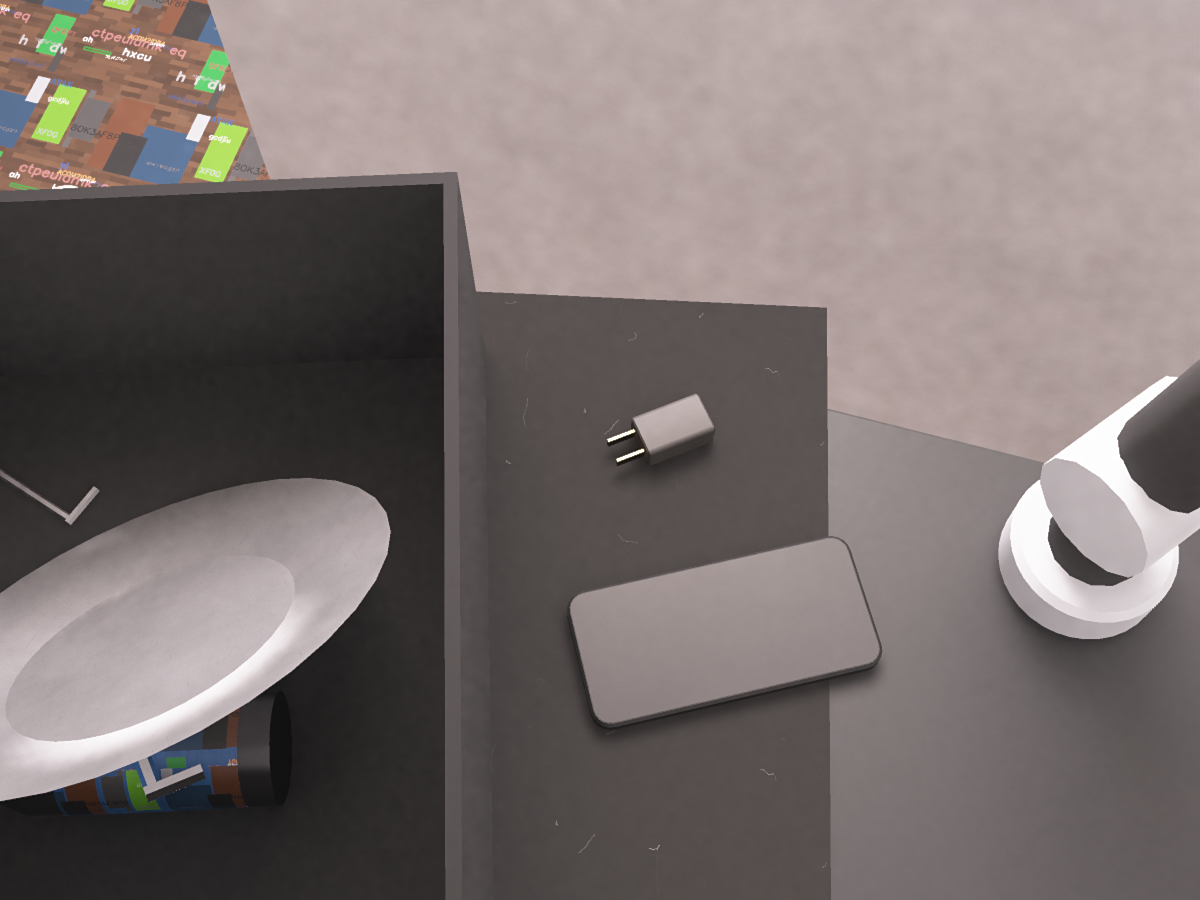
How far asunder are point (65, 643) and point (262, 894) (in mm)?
154

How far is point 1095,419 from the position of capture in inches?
52.92

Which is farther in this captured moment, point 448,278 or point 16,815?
point 16,815

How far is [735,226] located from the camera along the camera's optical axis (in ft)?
4.048

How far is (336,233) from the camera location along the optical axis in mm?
734

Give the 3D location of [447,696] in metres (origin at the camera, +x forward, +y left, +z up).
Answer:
(0.598, 0.060, -0.097)

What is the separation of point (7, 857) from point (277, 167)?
765mm

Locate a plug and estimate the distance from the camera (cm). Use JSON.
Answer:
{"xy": [668, 431], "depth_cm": 81.5}

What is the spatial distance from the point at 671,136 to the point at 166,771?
2.117 feet

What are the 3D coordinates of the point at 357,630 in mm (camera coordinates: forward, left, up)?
(784, 126, -94)

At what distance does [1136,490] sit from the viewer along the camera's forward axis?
0.659 m

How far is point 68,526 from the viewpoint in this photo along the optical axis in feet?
2.657

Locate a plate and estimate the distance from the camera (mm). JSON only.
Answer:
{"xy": [175, 623], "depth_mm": 716}

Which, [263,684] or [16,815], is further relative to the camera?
[16,815]

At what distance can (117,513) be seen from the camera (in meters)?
0.813

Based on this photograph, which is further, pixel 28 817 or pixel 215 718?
pixel 28 817

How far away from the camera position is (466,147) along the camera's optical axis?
4.073ft

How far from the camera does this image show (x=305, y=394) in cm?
84.2

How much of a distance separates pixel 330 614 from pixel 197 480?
203 millimetres
